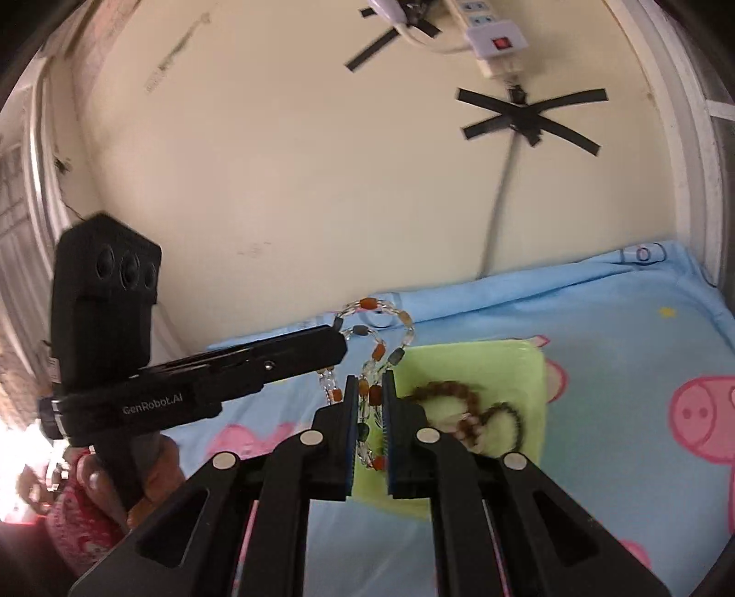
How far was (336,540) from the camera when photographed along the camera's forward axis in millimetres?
189

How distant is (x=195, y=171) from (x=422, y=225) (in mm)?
457

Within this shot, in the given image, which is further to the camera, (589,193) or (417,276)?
(417,276)

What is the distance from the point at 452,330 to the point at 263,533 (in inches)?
14.37

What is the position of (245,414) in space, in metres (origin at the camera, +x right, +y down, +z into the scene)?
(-0.207, 0.168, 0.419)

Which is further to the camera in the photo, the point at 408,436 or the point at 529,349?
the point at 529,349

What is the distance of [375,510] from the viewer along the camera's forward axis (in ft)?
0.674

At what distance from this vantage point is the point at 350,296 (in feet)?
1.622

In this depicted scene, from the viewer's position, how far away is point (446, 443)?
2.86 inches

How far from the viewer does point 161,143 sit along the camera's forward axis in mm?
410

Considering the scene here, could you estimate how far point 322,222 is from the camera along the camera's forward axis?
43.0 centimetres

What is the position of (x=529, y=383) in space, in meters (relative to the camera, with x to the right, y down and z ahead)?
(0.138, 0.060, 0.210)

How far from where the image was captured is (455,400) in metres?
0.271

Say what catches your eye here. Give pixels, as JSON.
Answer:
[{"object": "thin dark bracelet", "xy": [510, 420]}, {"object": "multicolored glass-bead necklace", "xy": [375, 354]}]

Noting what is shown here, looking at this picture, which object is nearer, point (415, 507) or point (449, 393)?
point (415, 507)

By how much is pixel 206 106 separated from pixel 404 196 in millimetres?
415

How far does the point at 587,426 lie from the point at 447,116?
37.9 centimetres

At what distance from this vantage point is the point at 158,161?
0.439 m
